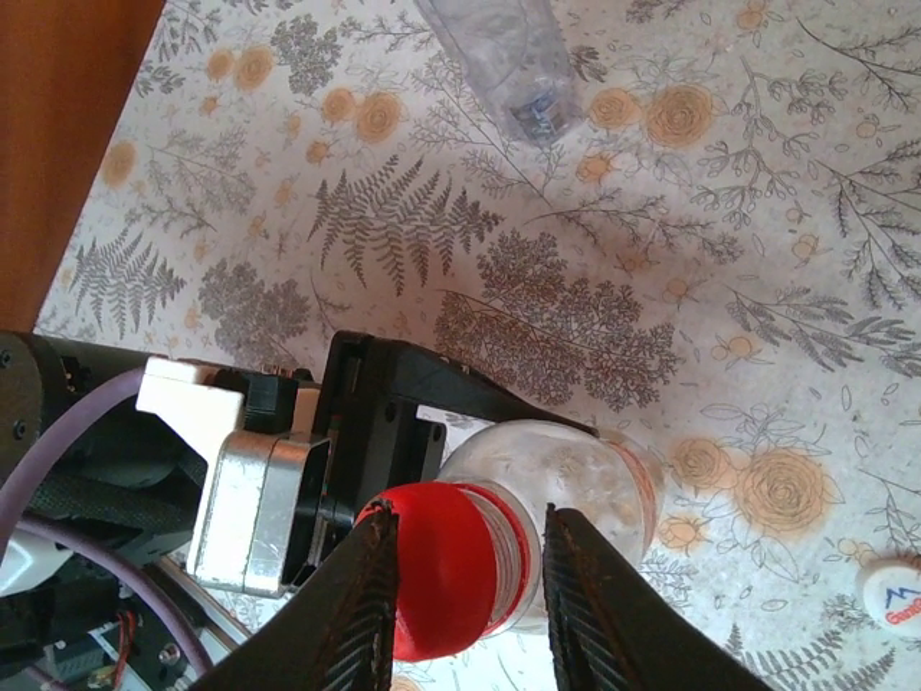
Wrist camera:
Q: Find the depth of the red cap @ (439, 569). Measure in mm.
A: approximately 96 millimetres
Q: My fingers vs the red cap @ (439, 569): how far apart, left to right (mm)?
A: left by 6 millimetres
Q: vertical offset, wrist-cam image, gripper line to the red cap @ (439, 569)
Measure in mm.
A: down by 5 millimetres
